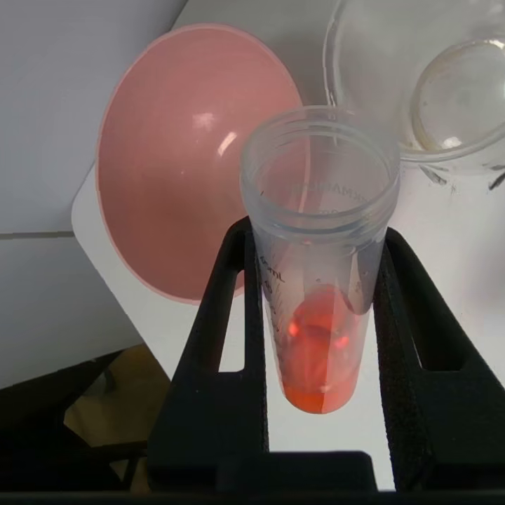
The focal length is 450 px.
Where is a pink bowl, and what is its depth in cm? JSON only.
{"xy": [205, 85], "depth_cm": 28.1}
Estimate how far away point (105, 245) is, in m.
0.395
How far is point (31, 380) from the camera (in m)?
0.827
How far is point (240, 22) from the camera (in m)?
0.311
